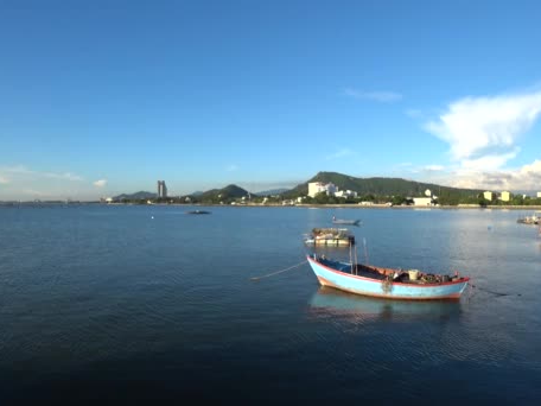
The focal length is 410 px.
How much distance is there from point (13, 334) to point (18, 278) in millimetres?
15870

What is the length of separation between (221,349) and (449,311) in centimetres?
1455

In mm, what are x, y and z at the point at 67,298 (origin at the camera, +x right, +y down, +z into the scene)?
(-13271, 6292, 27568)

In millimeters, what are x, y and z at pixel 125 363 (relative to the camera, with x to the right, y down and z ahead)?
(-5851, 6535, 16874)

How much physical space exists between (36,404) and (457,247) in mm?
54536

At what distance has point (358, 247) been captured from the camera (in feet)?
190

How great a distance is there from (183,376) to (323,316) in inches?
395

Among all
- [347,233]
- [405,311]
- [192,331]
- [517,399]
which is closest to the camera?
[517,399]

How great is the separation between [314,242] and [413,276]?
32552mm

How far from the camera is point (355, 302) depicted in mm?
26773

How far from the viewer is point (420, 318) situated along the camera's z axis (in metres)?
22.9

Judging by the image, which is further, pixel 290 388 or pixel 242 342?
pixel 242 342

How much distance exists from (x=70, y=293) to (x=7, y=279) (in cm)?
869

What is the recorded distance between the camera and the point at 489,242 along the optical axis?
61.6 m

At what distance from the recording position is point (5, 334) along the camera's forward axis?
67.9ft

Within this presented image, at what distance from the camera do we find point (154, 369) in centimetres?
1628

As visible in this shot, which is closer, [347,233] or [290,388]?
[290,388]

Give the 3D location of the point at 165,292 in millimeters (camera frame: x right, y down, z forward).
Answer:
(-7287, 6302, 28955)

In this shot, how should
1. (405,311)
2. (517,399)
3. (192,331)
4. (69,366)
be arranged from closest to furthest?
(517,399) → (69,366) → (192,331) → (405,311)

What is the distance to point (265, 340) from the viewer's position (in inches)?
760

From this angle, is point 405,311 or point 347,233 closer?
point 405,311

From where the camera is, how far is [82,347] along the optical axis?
61.4 feet

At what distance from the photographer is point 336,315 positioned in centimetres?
2373
